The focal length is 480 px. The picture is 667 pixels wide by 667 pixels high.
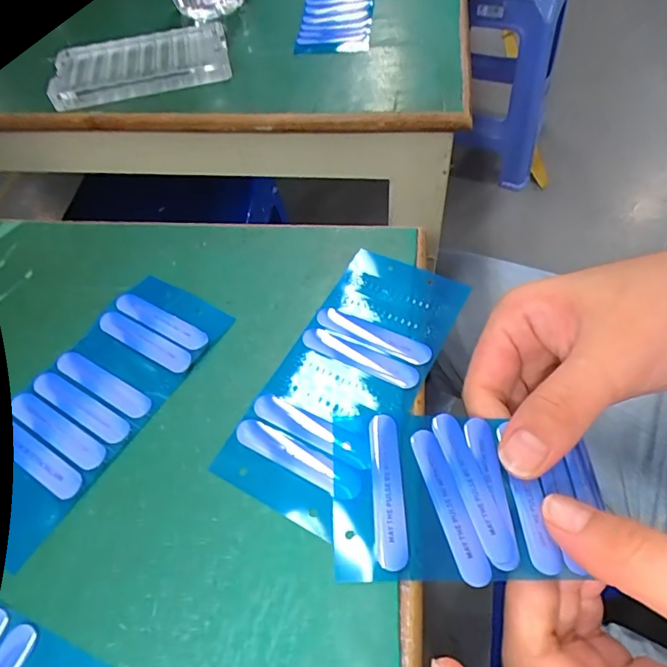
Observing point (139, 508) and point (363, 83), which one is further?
point (363, 83)

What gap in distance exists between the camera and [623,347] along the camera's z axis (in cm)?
16.1

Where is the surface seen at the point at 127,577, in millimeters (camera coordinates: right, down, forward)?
(-67, 79, 154)

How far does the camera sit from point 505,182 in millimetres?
1456

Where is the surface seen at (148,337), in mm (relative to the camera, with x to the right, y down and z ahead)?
(-80, 2, 205)

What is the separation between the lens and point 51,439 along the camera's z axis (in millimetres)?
181

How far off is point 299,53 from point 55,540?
0.34 meters

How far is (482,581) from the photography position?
0.14m

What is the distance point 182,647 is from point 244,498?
4.5cm

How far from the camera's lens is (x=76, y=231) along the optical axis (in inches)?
9.90

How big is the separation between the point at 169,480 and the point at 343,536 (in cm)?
6.6

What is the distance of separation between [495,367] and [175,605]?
13.9cm

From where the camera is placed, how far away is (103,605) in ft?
0.49

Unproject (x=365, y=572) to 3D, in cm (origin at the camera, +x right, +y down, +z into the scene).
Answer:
(1.0, 7.4, 14.6)

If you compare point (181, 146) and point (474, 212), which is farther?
point (474, 212)

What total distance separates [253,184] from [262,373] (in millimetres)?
208

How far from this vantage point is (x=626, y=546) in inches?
5.29

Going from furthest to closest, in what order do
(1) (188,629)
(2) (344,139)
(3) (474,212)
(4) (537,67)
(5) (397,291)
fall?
(3) (474,212), (4) (537,67), (2) (344,139), (5) (397,291), (1) (188,629)

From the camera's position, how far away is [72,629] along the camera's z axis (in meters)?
0.15

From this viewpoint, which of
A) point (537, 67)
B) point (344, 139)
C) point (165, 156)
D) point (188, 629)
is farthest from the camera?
point (537, 67)

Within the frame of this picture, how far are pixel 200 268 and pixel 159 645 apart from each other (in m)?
0.15

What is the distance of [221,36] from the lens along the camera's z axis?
0.36 meters
